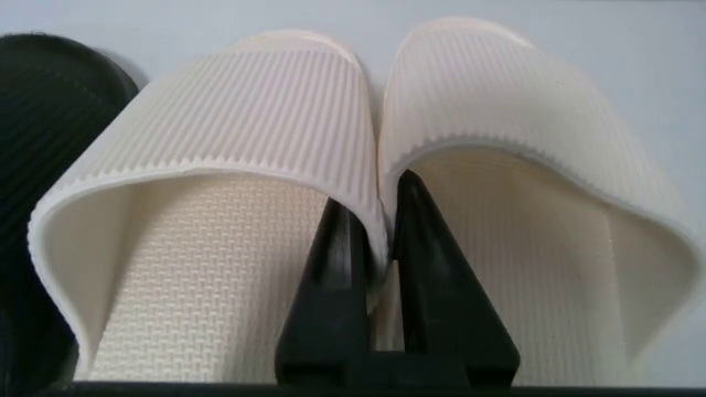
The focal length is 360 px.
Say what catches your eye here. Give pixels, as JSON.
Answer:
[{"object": "cream slippers", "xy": [221, 165]}]

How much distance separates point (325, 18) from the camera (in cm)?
23.4

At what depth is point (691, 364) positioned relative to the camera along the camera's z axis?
0.457ft
